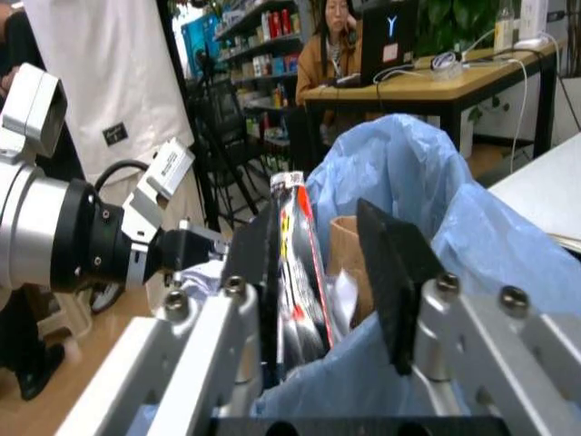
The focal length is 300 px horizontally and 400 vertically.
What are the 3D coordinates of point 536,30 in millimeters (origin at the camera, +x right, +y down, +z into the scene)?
(1058, -604, 1247)

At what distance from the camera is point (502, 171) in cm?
186.2

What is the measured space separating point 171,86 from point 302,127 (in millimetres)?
1218

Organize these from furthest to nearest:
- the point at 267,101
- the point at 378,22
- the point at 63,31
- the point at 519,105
1. the point at 267,101
2. the point at 519,105
3. the point at 378,22
4. the point at 63,31

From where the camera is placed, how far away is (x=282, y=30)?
2476mm

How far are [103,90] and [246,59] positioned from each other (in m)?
2.791

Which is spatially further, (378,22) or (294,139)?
(294,139)

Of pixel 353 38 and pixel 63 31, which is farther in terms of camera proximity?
pixel 353 38

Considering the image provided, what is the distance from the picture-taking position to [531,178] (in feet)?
1.170

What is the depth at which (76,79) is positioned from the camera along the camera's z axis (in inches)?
26.89

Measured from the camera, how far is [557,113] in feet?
5.826

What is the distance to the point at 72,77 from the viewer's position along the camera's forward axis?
2.230ft

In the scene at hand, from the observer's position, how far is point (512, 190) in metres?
0.344

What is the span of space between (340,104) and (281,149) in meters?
1.179

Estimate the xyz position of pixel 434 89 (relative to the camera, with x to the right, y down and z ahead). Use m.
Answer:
(0.516, -0.344, 1.033)

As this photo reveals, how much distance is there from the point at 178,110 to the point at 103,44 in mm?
191

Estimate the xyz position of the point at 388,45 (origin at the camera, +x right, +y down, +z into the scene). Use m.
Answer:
(0.487, -0.628, 1.415)

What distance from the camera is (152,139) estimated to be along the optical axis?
745 millimetres

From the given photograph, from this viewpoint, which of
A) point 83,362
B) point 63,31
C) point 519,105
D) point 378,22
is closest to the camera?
point 63,31

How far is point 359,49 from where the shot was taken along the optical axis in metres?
1.794

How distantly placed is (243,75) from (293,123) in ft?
5.414

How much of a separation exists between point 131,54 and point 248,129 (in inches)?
92.36

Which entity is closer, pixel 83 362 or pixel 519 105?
pixel 83 362
